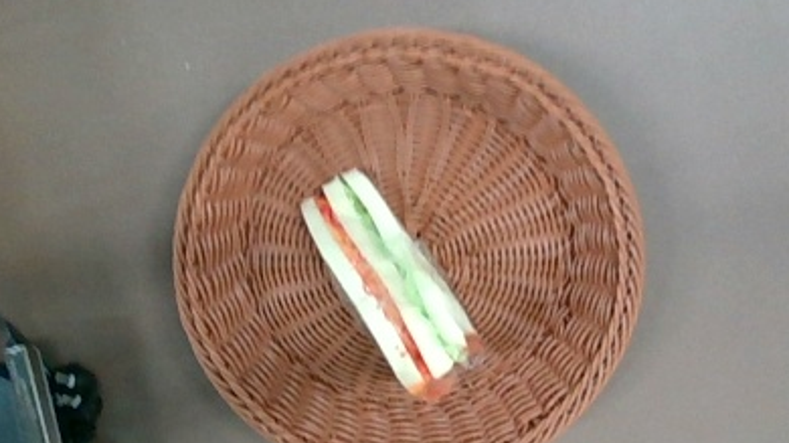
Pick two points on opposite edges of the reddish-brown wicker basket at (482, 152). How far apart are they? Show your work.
Actual size ~ 29.0 cm
Edge pixels: (174, 255), (642, 255)
Size in the image = 642 - 174 = 468 px
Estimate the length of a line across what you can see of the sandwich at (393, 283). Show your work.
Actual size ~ 5.2 cm
Edge pixels: (355, 308), (430, 260)
Size in the image = sqrt((430 - 355)**2 + (308 - 260)**2) = 89 px
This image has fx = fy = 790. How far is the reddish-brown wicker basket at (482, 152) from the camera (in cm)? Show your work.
Depth = focal length * actual size / size in the image = 790 * 29.0 / 468 = 49.0 cm
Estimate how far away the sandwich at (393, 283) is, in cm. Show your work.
Depth = focal length * actual size / size in the image = 790 * 5.2 / 89 = 46.2 cm
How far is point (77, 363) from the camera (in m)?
0.57
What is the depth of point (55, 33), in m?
0.51
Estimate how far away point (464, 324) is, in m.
0.46
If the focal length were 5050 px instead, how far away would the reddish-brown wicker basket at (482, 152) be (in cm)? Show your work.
Depth = focal length * actual size / size in the image = 5050 * 29.0 / 468 = 312.9 cm
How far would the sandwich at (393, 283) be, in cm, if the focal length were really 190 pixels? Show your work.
Depth = focal length * actual size / size in the image = 190 * 5.2 / 89 = 11.1 cm
